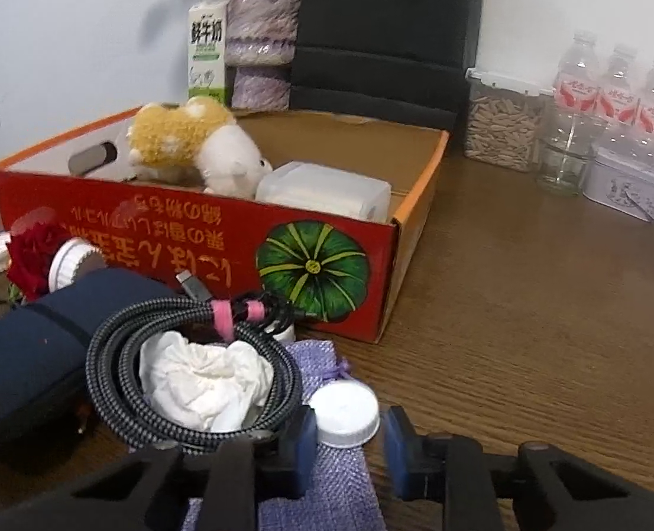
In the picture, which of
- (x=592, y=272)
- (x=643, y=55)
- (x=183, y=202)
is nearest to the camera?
(x=183, y=202)

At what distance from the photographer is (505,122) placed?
21.05 inches

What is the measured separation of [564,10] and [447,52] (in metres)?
0.22

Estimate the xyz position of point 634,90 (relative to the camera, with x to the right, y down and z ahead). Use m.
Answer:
(0.435, -0.269, 0.485)

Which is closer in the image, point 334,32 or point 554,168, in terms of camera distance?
point 554,168

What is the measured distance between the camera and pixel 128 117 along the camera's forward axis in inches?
16.93

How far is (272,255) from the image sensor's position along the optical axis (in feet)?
0.73

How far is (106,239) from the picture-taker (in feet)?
0.85

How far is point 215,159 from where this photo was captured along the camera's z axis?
0.37m

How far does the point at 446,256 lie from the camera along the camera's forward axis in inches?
12.72

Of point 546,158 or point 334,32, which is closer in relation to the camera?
point 546,158

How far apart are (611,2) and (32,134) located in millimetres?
1574

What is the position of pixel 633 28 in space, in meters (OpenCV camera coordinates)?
(0.441, -0.370, 0.464)

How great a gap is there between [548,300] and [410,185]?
18.3 cm

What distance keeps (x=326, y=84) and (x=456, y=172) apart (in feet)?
0.80

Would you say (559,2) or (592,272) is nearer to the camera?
(592,272)

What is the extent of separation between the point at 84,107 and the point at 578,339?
4.089ft

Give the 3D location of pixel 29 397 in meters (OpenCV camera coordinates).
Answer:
(-0.116, 0.047, 0.135)

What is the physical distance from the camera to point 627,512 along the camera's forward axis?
5.0 centimetres

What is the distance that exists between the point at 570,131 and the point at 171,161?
1.569ft

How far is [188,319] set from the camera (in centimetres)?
19.9

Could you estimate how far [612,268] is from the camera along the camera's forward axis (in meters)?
0.34

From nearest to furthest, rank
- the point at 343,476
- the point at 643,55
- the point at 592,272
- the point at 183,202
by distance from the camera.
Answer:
the point at 343,476, the point at 183,202, the point at 592,272, the point at 643,55
